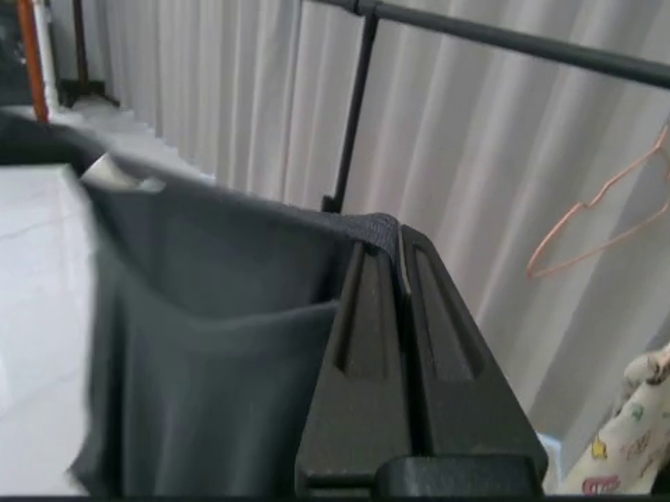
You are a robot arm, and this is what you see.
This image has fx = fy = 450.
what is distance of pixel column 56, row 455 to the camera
Roughly 45.6 in.
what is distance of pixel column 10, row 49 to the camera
Roughly 109.7 in.
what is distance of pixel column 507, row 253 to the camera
Roughly 52.3 in.
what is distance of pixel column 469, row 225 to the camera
Roughly 56.3 in.
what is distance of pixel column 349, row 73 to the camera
Roughly 64.7 in.
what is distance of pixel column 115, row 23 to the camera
Roughly 119.7 in.
